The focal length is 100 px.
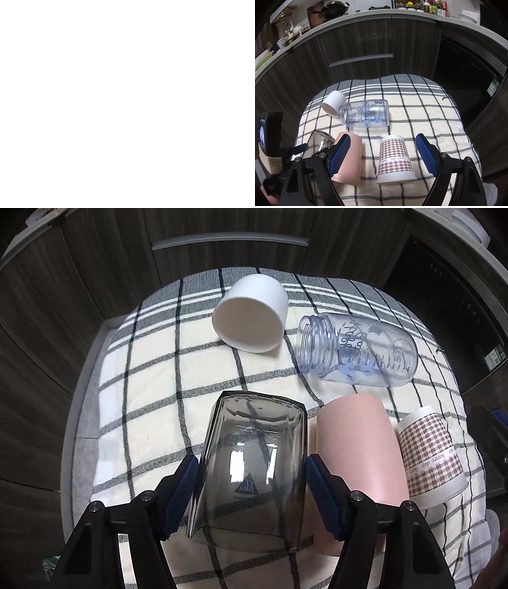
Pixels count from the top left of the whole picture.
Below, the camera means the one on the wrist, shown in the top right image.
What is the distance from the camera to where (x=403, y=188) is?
15.4 centimetres

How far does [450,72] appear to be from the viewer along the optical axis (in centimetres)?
55.9

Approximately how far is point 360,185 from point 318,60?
38.49 inches

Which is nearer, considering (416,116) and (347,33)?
(416,116)

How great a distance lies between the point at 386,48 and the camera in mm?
679

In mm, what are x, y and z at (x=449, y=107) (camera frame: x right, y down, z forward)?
(227, -4, 279)

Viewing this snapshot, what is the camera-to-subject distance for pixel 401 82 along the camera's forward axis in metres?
0.37

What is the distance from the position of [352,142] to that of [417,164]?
0.15m

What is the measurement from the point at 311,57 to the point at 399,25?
0.82 meters

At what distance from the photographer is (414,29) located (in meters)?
0.53

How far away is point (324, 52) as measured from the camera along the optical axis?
2.095 feet

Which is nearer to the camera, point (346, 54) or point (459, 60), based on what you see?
point (459, 60)

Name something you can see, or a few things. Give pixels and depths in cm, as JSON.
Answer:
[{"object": "checkered paper cup", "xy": [394, 158], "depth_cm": 14.9}]

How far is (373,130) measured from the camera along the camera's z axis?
0.25 meters

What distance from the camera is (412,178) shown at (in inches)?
4.74

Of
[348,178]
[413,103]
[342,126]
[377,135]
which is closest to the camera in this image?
[348,178]

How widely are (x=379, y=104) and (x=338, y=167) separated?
0.16m

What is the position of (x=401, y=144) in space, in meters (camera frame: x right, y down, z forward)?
(0.035, 0.068, 0.176)
